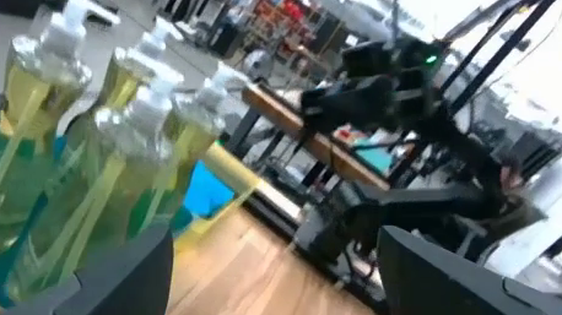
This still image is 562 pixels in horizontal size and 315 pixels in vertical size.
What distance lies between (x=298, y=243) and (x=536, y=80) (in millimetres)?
5338

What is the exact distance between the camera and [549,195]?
5.184 m

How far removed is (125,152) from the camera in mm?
266

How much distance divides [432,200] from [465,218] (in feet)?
0.288

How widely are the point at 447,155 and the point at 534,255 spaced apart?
5.766 metres

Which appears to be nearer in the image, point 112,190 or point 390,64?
point 112,190

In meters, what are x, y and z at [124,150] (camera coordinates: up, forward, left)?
(0.005, 0.265, 0.108)

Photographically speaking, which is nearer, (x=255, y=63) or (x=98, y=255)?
(x=98, y=255)

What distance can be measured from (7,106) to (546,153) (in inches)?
233.88

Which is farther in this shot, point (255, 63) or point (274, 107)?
point (255, 63)

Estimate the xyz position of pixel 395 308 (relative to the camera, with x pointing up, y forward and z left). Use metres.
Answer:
(-0.037, 0.098, -0.028)

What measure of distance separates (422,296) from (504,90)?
5730mm

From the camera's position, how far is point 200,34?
5.821 meters

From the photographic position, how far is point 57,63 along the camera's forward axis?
0.293 metres

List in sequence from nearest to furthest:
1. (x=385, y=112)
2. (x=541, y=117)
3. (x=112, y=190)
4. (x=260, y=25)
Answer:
(x=112, y=190), (x=385, y=112), (x=541, y=117), (x=260, y=25)

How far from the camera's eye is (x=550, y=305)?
0.222 ft

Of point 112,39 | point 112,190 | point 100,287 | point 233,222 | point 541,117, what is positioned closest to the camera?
point 100,287

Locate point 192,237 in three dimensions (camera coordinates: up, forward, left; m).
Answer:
(-0.112, 0.547, 0.126)

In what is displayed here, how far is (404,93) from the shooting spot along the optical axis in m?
0.523

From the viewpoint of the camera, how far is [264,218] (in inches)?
29.89

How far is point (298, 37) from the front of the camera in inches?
222.16

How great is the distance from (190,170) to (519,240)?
19.830 ft

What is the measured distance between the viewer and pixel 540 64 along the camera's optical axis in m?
4.946
